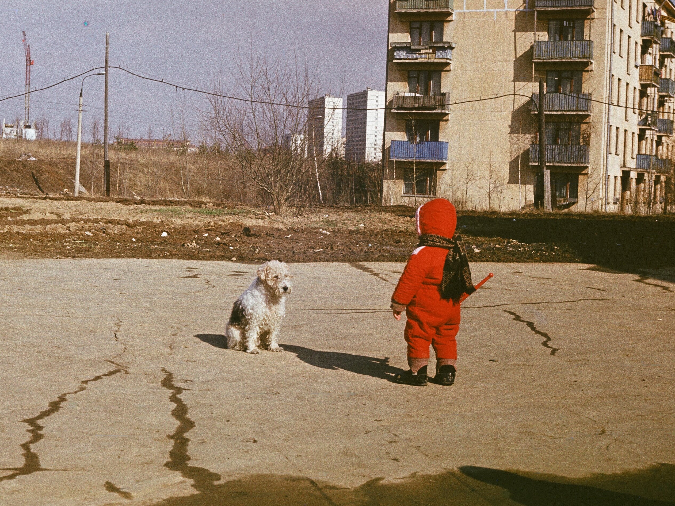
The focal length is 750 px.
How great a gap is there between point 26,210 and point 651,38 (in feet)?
164

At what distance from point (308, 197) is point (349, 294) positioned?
21577 millimetres

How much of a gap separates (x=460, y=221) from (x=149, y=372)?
19.7 meters

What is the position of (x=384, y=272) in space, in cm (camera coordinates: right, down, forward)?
(75, 32, 1211)

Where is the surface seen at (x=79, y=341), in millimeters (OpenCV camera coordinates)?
(-2310, 790, 6657)

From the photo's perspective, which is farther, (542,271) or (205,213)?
(205,213)

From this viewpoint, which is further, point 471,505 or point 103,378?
point 103,378

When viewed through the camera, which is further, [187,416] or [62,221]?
[62,221]

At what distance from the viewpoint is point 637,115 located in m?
56.6

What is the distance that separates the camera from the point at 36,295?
8850 millimetres

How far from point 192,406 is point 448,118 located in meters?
45.9

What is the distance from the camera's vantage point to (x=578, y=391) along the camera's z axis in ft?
18.0

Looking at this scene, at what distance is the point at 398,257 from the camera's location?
14348 mm

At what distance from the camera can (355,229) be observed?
68.8 feet

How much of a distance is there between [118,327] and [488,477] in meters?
4.62

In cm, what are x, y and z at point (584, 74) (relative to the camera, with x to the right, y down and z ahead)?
(1537, -1114, 4748)

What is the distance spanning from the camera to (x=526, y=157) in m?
47.6

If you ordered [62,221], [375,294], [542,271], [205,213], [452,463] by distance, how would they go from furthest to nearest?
[205,213] > [62,221] > [542,271] > [375,294] > [452,463]

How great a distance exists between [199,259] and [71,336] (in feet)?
20.6

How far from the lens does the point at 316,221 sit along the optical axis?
23215mm

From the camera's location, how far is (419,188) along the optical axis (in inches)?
1972

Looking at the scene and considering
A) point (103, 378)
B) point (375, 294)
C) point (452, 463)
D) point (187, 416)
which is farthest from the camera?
point (375, 294)

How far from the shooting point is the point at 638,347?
7040 millimetres
